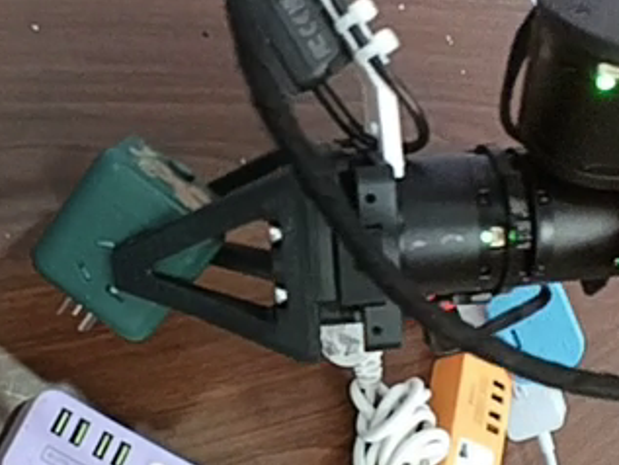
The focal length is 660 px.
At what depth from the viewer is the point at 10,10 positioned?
355 millimetres

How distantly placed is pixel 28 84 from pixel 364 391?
0.881ft

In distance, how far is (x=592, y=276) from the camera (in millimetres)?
252

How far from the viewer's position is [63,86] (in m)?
0.358

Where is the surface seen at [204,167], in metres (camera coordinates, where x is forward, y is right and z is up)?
(0.394, -0.064, 0.040)

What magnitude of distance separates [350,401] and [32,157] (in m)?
0.235

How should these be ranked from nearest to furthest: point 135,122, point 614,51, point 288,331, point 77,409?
1. point 614,51
2. point 288,331
3. point 77,409
4. point 135,122

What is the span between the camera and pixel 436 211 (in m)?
0.236

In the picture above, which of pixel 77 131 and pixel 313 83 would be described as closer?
pixel 313 83

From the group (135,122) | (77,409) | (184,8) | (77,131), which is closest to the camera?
(77,409)

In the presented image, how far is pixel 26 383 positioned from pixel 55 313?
0.040 metres

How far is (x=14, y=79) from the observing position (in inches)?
13.45

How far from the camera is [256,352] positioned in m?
0.369

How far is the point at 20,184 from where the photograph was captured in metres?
0.323

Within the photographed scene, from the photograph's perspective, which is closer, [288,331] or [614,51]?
[614,51]

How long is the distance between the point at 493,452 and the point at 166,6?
0.368 meters

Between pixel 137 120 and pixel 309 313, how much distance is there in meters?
0.207

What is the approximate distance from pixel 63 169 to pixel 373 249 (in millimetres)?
203

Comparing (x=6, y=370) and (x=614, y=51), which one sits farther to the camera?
(x=6, y=370)

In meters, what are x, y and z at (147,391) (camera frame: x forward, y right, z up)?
(0.324, -0.082, -0.082)

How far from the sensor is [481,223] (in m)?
0.236

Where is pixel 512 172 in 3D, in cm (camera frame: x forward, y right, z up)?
(24.1, 7.7, 2.2)

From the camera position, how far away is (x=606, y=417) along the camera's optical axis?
1.784 feet
